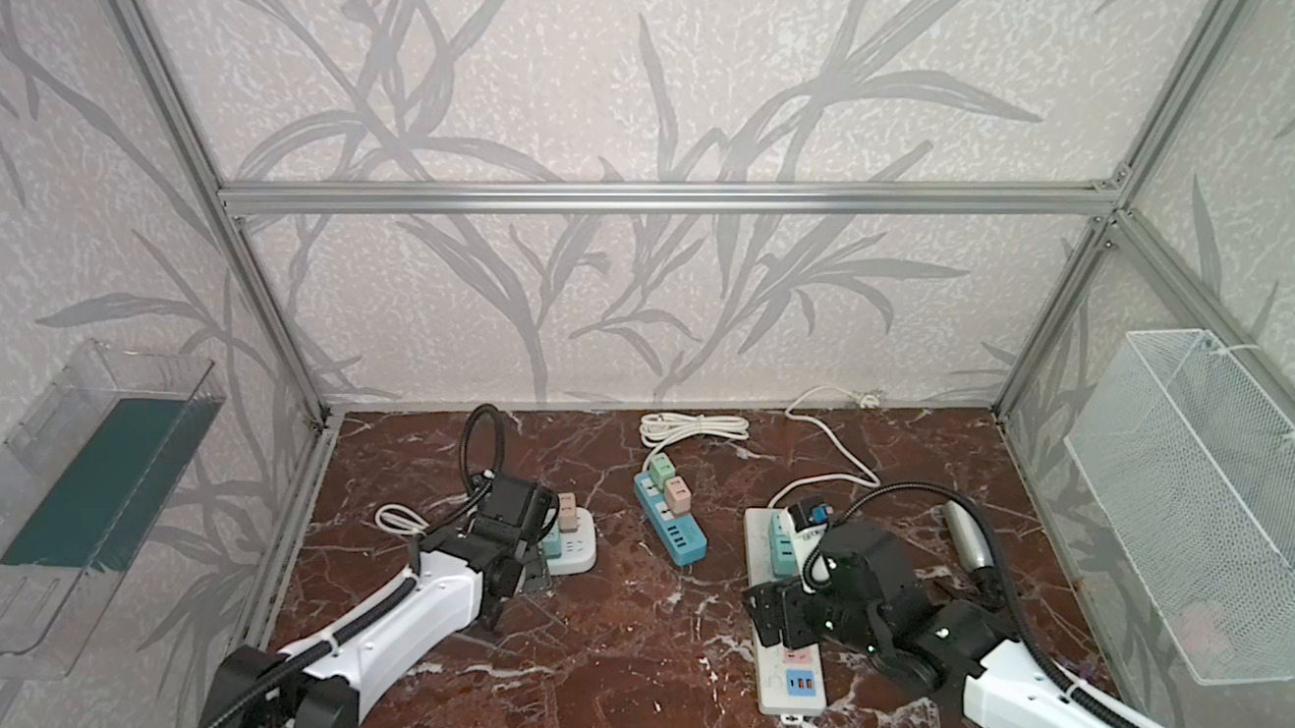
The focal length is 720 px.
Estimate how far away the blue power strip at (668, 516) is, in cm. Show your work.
Edges: (642, 470), (694, 562)
Real size: about 16.6 cm
Apparent size = sqrt((694 - 642)^2 + (562 - 470)^2) = 106 px
Distance from the camera = focal length * real size / apparent size = 720 * 16.6 / 106 = 112.8 cm
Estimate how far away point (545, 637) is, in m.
0.98
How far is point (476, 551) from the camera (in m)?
0.65
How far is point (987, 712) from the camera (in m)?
0.55
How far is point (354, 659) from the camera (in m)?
0.49
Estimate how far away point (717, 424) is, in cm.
120.1
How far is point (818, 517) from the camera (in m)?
0.72
